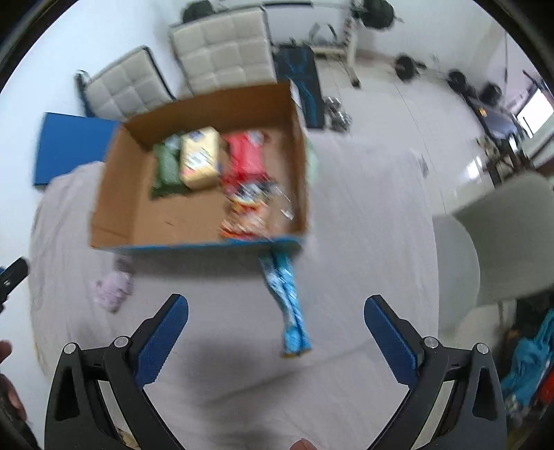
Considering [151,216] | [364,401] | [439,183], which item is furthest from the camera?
[439,183]

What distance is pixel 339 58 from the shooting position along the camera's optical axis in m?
1.429

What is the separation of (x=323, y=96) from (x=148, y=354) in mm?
1681

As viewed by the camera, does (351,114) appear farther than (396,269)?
Yes

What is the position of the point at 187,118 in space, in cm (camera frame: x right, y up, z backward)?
(-17.8, 23.3, -35.7)

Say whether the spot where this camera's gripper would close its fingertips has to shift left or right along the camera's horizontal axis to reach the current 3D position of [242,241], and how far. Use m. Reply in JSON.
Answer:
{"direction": "left", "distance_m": 0.040}

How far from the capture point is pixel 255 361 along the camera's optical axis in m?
0.304

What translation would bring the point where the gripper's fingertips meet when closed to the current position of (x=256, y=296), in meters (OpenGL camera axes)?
(-0.032, -0.062, -0.204)

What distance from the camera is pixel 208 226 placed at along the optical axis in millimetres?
368

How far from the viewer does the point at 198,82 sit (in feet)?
2.593

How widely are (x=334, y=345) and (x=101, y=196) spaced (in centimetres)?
48.5

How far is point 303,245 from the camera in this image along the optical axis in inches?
13.71

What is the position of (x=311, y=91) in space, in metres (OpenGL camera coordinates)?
(0.228, 0.911, -1.124)

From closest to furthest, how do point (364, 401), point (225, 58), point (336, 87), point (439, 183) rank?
point (364, 401) → point (225, 58) → point (439, 183) → point (336, 87)

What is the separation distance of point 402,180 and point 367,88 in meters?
1.501

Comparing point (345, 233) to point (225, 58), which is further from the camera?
point (225, 58)

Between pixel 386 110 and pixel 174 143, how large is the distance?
1544mm

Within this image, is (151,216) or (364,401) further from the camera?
(151,216)

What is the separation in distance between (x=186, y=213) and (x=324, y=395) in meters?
0.413

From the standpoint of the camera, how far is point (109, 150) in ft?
0.981

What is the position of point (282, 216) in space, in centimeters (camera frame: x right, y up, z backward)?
(1.2, 3.0, -35.9)

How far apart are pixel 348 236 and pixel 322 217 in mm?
54

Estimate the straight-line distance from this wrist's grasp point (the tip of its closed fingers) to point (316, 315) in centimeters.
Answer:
22.0

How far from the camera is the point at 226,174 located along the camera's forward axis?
1.277 ft

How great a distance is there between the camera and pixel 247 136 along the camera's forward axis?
36.8 centimetres

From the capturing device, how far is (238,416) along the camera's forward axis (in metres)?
0.274

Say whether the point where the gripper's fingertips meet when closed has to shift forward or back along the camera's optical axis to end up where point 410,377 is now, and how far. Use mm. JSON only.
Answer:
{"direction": "back", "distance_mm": 73}
